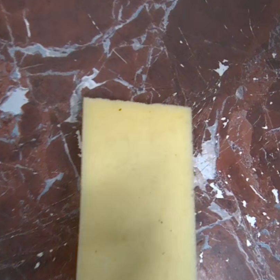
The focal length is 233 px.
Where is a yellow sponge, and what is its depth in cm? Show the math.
Position in the image: (136, 208)
Opposite edges: (79, 207), (194, 207)
Apparent size = 194 - 79 = 115 px
Real size ≈ 7.0 cm
Distance = focal length × real size / apparent size = 233 × 7.0 / 115 = 14.2 cm
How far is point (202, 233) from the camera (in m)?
0.16
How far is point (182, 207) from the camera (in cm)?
14.4
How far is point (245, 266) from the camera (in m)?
0.16
